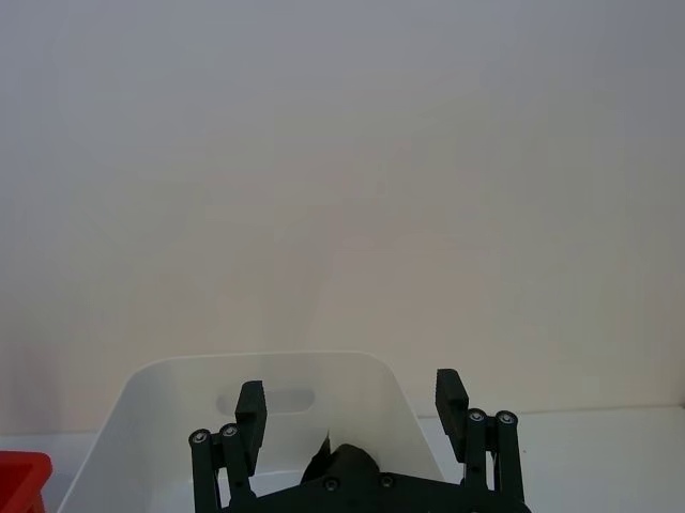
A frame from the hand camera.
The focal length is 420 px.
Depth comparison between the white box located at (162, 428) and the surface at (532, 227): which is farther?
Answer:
the surface at (532, 227)
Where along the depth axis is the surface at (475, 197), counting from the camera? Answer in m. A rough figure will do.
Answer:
around 0.36 metres
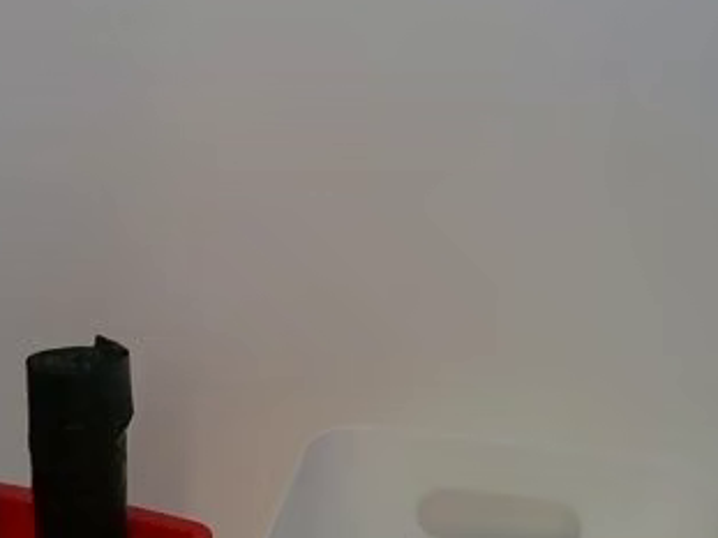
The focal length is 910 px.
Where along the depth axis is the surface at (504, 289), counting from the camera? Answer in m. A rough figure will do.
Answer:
around 0.50 metres
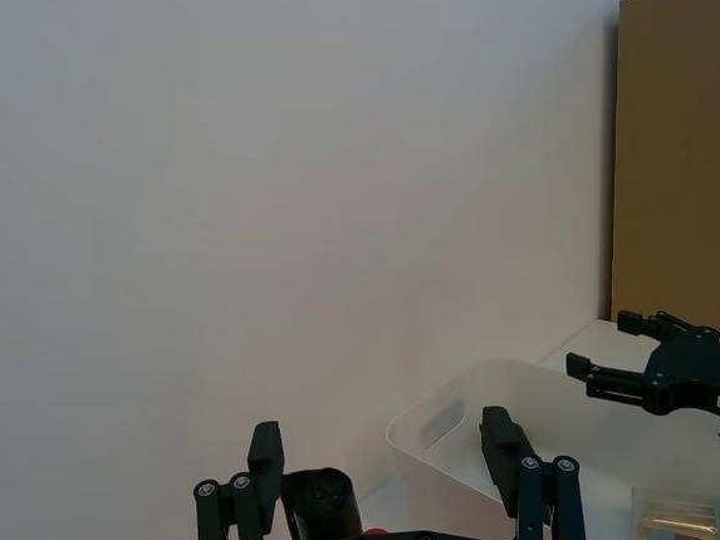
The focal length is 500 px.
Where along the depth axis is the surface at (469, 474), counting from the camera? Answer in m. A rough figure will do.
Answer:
around 0.56 metres
